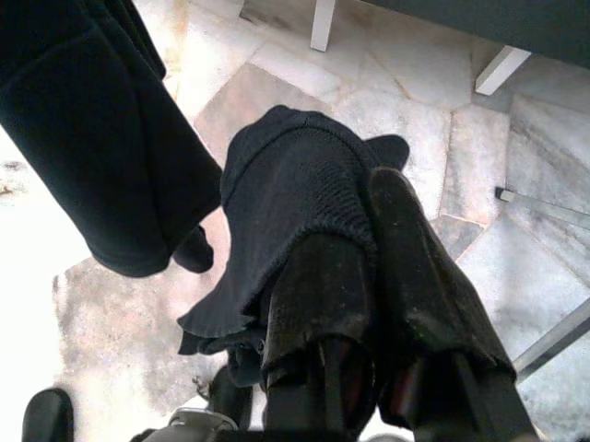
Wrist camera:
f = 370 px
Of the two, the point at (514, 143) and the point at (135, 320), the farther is the point at (514, 143).
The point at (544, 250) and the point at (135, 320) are 79.0 cm apart.
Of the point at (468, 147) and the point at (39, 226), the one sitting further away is the point at (468, 147).
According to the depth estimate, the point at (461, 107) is 83.7 cm from the camera.
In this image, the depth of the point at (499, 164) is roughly 80.1 cm.
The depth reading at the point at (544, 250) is 75.0 cm.
